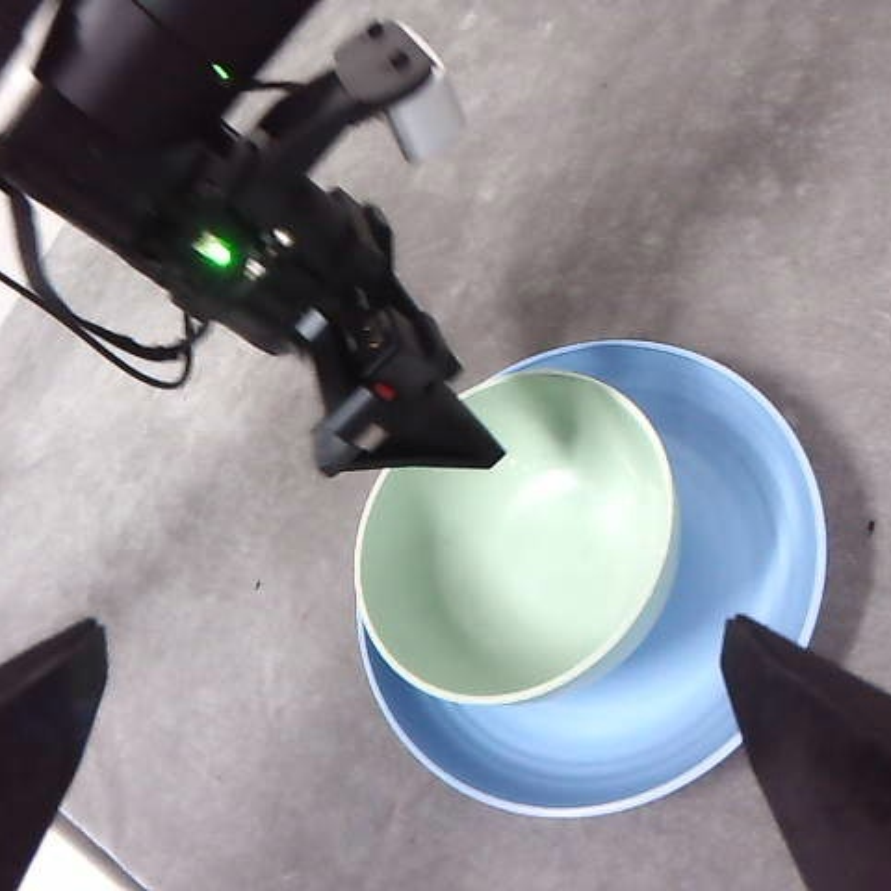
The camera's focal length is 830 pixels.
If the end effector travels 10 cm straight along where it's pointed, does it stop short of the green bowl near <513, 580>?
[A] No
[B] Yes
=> B
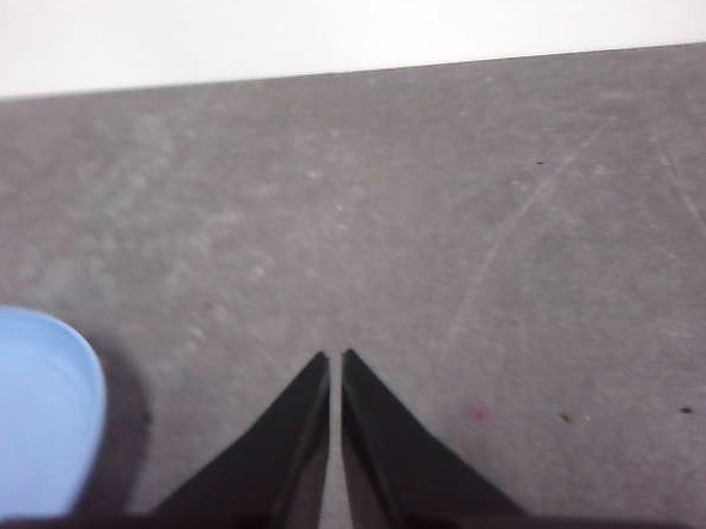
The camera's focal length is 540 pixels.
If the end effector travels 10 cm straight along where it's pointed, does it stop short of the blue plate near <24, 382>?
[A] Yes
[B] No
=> A
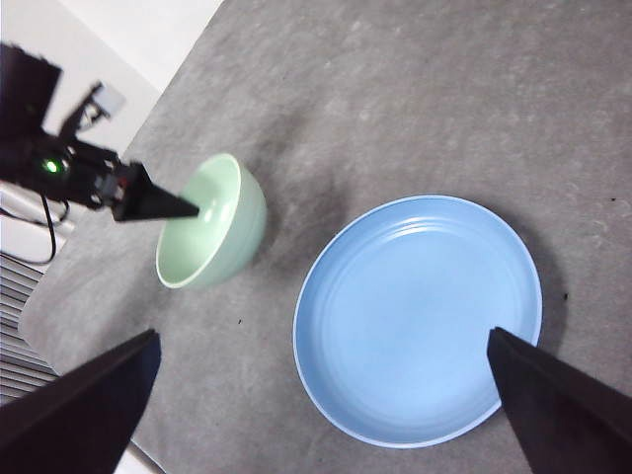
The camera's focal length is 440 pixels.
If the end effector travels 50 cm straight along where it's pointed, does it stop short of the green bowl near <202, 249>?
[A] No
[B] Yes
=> A
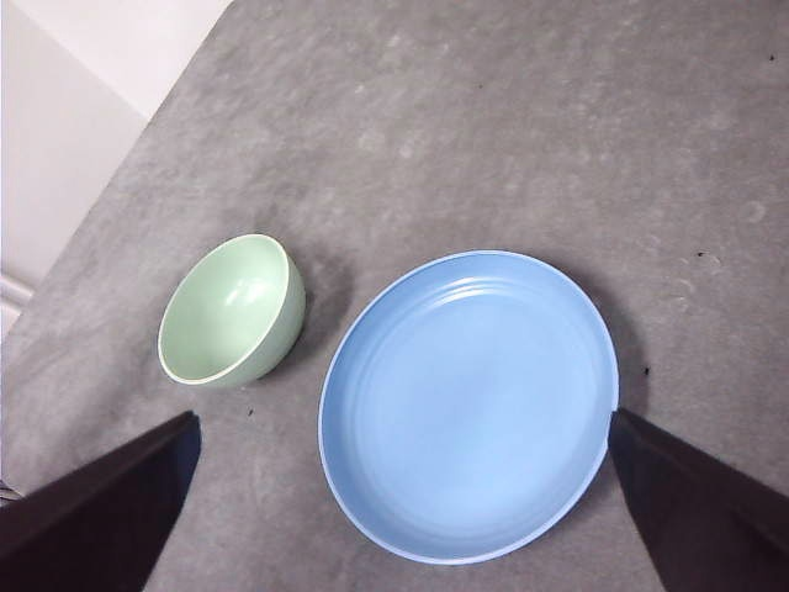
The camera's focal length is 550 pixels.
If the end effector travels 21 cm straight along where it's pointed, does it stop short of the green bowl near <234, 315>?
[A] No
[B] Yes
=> B
